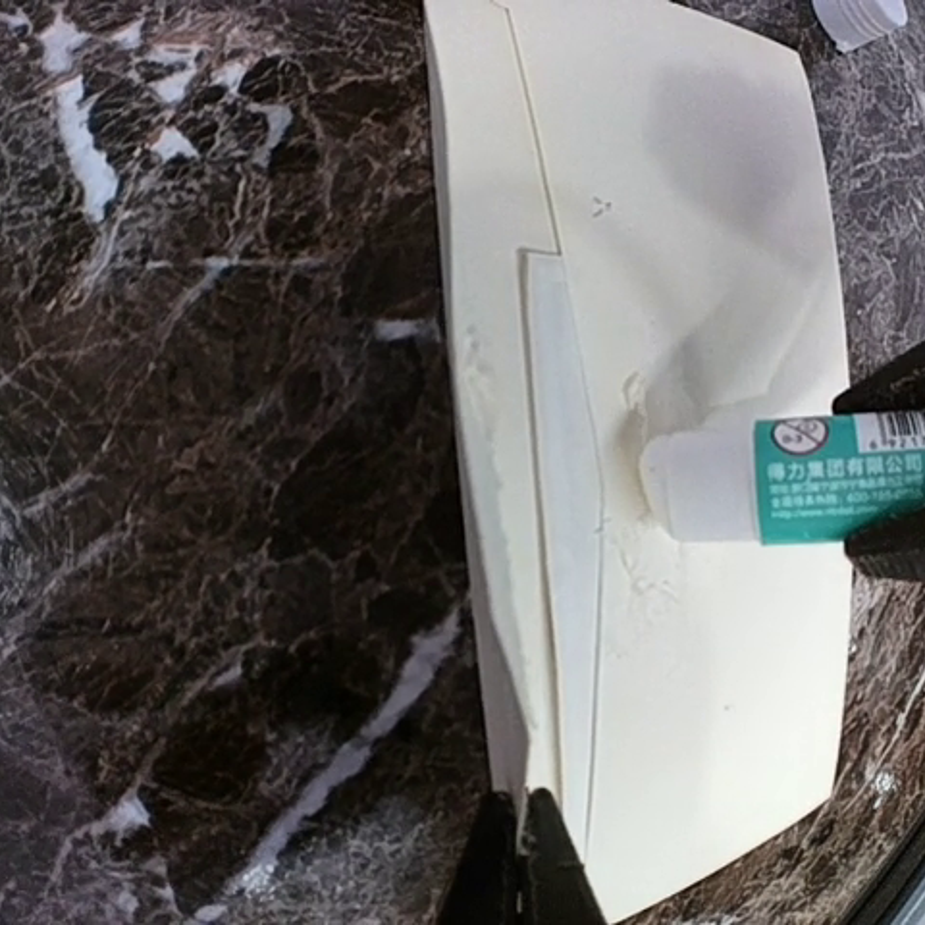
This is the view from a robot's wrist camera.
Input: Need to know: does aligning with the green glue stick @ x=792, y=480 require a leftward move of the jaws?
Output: No
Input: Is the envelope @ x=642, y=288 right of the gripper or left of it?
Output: right
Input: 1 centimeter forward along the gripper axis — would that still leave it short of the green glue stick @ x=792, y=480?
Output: Yes
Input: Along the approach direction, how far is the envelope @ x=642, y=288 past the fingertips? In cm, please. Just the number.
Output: 6.7
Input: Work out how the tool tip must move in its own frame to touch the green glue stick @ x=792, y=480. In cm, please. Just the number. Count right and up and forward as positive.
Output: [4.5, 4.3, 3.1]
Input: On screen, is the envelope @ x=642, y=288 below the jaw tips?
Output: No
